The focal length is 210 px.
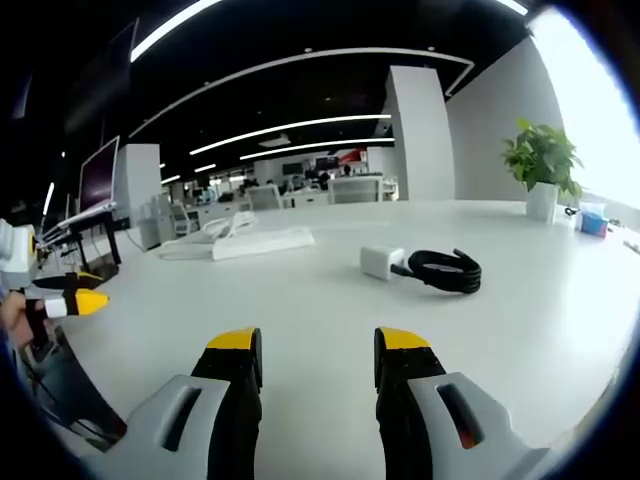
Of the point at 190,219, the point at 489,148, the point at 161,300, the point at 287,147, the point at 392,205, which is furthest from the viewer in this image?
the point at 287,147

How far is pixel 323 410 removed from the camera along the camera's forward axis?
0.09 metres

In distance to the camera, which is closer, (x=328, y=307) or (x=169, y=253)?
(x=328, y=307)

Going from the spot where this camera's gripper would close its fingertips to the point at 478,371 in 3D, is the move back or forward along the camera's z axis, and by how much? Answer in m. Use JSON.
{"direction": "back", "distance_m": 0.037}

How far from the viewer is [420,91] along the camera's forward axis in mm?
2307

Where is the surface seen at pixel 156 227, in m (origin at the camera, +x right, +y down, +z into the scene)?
(-3.482, -0.262, 3.592)

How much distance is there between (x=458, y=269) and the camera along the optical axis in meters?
0.24

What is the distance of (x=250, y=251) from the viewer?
40.5 centimetres

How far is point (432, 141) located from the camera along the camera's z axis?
2.44 metres

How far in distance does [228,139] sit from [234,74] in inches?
93.31

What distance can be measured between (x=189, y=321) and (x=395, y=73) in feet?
11.45

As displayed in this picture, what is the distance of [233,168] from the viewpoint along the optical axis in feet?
16.11

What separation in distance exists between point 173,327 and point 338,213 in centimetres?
70.9

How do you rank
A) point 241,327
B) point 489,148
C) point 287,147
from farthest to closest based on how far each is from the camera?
point 287,147 → point 489,148 → point 241,327

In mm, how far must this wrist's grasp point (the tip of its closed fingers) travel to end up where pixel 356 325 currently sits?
62

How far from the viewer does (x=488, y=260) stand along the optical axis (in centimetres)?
25.8

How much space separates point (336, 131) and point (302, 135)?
86.1cm

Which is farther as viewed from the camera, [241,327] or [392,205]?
[392,205]

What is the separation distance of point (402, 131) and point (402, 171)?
0.57 meters

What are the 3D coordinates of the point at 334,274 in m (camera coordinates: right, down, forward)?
(0.022, 0.049, 0.296)

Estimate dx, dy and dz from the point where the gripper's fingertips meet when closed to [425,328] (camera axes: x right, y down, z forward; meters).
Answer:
(0.082, 0.022, 0.029)

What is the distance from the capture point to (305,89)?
3095mm

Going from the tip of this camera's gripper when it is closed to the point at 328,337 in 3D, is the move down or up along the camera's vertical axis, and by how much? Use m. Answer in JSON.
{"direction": "down", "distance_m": 0.027}

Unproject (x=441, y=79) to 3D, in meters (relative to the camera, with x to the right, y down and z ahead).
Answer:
(1.842, -2.401, 2.083)

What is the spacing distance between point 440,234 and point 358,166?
17.307ft

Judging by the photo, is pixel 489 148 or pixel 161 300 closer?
pixel 161 300

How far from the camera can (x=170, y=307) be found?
0.723 feet
